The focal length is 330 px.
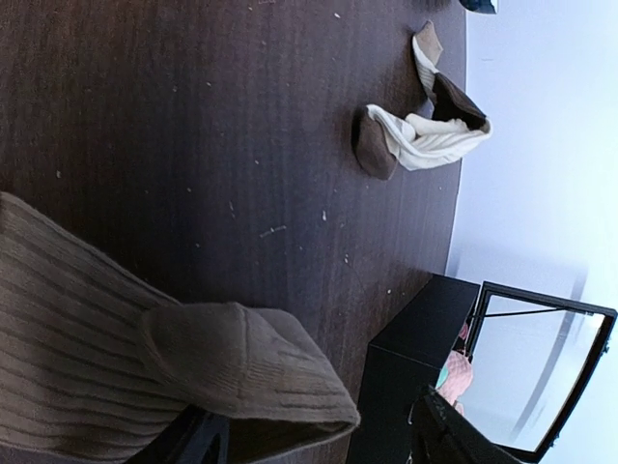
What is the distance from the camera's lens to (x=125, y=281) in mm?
99

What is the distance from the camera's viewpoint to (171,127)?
0.105 metres

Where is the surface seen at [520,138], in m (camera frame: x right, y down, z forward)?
(0.353, -0.155, 0.467)

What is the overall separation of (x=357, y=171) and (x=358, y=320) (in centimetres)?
12.8

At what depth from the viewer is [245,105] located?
130mm

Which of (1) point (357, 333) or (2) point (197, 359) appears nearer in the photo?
(2) point (197, 359)

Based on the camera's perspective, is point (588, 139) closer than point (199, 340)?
No

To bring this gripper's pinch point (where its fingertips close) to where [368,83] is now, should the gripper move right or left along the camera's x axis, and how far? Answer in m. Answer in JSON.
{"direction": "right", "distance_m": 0.036}

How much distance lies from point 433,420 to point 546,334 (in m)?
0.510

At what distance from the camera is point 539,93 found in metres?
0.431

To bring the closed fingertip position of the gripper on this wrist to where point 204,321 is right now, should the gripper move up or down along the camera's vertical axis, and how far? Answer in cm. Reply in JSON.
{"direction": "up", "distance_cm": 2.5}

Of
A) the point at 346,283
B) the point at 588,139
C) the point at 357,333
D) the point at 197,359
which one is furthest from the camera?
the point at 588,139

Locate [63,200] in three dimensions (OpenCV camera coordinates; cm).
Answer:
(-7.5, -0.9, 7.8)

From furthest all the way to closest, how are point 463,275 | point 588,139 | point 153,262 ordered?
point 463,275 > point 588,139 > point 153,262

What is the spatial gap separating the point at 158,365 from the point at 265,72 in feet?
0.406

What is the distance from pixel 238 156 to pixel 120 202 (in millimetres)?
55

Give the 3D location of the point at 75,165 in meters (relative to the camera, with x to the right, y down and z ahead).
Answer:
(-0.072, -0.019, 0.079)

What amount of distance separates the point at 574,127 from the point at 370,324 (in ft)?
1.554

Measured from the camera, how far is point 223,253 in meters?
0.137

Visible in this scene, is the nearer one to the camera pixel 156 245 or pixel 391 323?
pixel 156 245

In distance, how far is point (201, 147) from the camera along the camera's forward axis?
117 millimetres

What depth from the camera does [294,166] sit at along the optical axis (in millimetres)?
165

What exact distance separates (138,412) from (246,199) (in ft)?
0.338

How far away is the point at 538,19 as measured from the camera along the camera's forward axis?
39.5 cm

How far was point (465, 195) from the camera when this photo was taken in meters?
0.542

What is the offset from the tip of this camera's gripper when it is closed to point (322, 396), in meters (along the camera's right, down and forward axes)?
(0.001, 0.001, 0.008)

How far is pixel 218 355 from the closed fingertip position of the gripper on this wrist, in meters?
0.035
